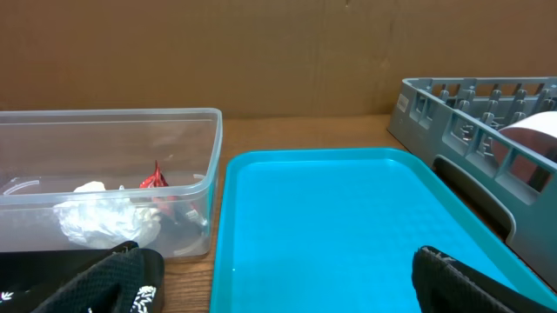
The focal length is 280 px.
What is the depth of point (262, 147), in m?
0.499
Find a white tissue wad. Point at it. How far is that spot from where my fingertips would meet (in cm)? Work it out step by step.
Where the fingertips would meet: pixel (276, 257), depth ≈ 9.5 cm
White tissue wad: pixel (101, 222), depth ≈ 24.4 cm
Forward = object depth - fingertip depth = 24.4 - 9.5 = 14.9 cm
Right of the fingertips ≈ -15.4 cm
Down from the fingertips ≈ 2.2 cm
Straight-line distance = sqrt(forward^2 + right^2 + down^2) = sqrt(14.9^2 + (-15.4)^2 + 2.2^2) = 21.5 cm
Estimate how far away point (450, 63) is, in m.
0.604
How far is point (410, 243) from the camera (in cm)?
31.2
